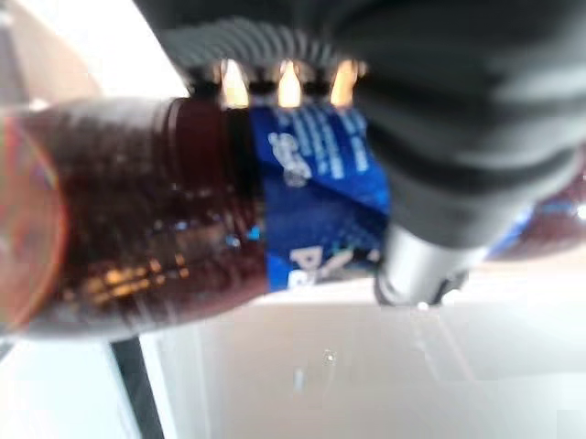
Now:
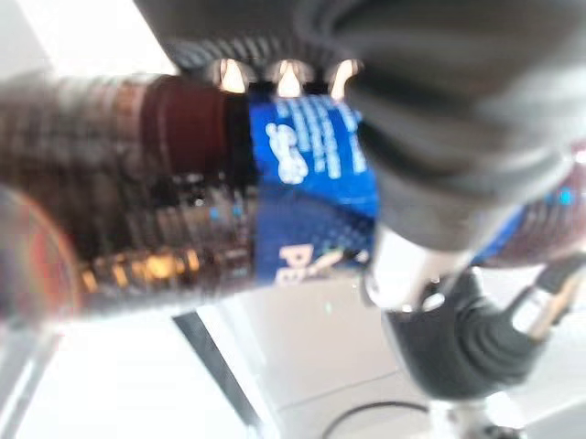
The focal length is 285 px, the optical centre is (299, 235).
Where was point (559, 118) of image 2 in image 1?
on the gripper
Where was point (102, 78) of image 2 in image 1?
moved
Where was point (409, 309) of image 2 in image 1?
on the gripper
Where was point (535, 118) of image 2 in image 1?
on the gripper
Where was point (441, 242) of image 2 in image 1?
on the gripper
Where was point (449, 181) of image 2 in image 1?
on the gripper
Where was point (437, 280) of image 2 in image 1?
on the gripper
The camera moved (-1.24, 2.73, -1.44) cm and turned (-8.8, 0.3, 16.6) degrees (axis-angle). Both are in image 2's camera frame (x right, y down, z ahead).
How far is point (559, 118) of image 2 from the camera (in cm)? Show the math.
In image 1: it moves with the camera, so can't triangulate
Estimated depth ≈ 4.4 cm
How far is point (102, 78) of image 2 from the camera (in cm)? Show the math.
In image 1: it moved, so can't triangulate
Estimated depth ≈ 7.4 cm
